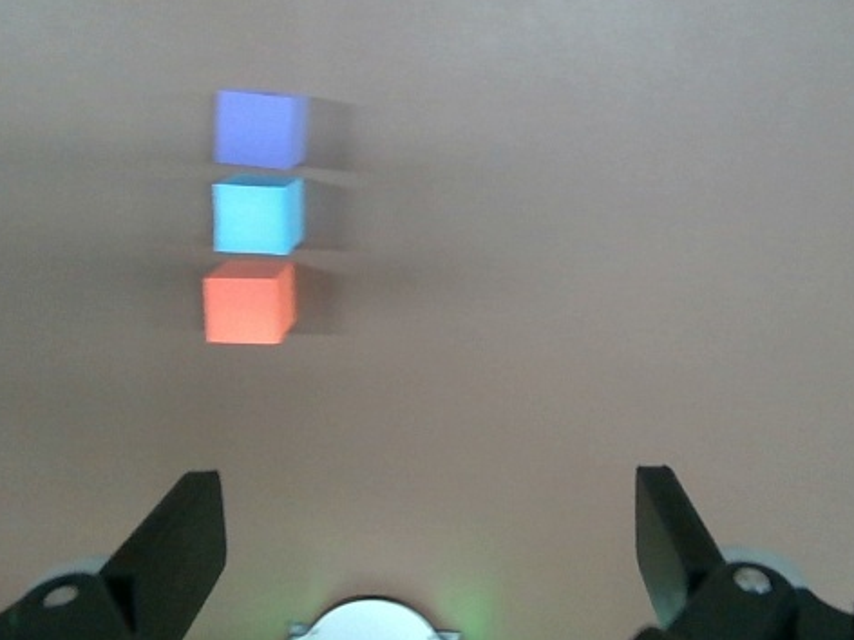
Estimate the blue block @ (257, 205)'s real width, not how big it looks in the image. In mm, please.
77 mm.
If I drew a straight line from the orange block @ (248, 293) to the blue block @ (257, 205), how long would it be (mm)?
81 mm.
